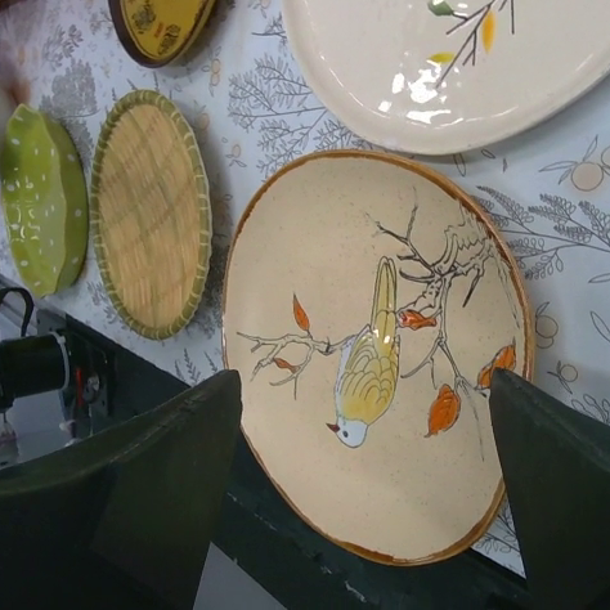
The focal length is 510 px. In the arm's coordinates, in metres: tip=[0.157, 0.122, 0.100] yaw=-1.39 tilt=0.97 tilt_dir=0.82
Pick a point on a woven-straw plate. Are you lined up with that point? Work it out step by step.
Woven-straw plate: pixel (151, 187)
Where the gripper would land if lowered straight down: (489, 341)
Offset right in the picture ≈ -0.285 m
Offset up in the picture ≈ 0.081 m
Picture right, in the arm's axes = (cos(yaw), sin(yaw)) = (cos(-1.39), sin(-1.39)) = (0.180, -0.984)
Picture up, in the arm's axes = (-sin(yaw), cos(yaw)) = (0.984, 0.180)
Move = offset right × picture right + offset up × picture up = -0.285 × (0.180, -0.984) + 0.081 × (0.984, 0.180) = (0.028, 0.295) m
Goal = tip + move = (0.157, 0.122) + (0.028, 0.295) = (0.185, 0.417) m
Distance to move = √(0.028² + 0.295²) = 0.296 m
Lined up (within 0.02 m)? 0.296 ≥ 0.02, so no
